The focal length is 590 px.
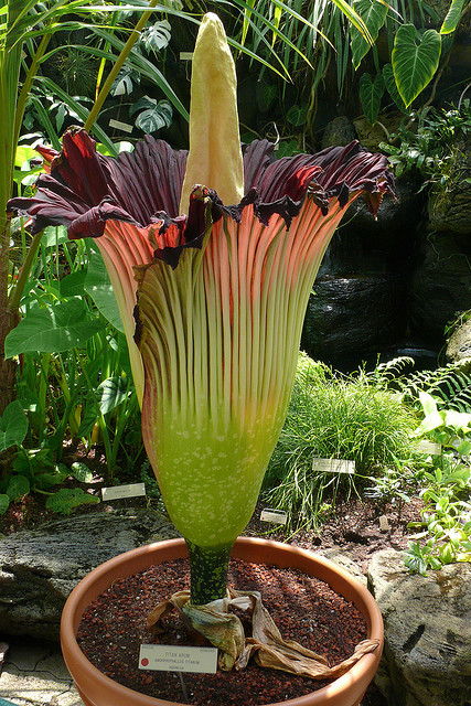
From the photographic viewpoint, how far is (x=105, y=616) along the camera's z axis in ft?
3.04

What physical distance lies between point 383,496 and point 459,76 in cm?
443

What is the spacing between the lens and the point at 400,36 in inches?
163

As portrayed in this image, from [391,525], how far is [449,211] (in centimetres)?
306

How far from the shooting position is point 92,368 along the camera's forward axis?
2.32 metres

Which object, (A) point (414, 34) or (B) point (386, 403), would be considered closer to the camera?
(B) point (386, 403)

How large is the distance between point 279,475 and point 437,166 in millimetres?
3264

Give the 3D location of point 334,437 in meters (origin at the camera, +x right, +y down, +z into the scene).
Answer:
(0.41, 0.35, 2.43)

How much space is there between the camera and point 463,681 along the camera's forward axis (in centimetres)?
128

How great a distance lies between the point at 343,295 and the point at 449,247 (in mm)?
974

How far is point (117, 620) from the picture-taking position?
0.92 metres

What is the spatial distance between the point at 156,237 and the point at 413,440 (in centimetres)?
209

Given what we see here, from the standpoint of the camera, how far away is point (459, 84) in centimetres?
514

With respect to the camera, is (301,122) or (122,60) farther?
(301,122)

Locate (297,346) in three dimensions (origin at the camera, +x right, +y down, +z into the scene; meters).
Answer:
(0.09, -0.01, 0.82)

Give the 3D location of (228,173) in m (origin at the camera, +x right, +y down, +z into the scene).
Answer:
(-0.01, -0.22, 0.73)

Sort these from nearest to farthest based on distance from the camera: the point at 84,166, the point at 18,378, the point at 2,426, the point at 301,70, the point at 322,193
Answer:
1. the point at 322,193
2. the point at 84,166
3. the point at 2,426
4. the point at 18,378
5. the point at 301,70

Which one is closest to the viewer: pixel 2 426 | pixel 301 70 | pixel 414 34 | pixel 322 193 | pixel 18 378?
pixel 322 193

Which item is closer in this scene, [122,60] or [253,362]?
[253,362]

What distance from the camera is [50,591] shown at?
1.55 meters

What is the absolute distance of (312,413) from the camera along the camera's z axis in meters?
2.51

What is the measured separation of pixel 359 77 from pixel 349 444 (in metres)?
4.24

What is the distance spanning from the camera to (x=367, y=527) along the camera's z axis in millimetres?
2174
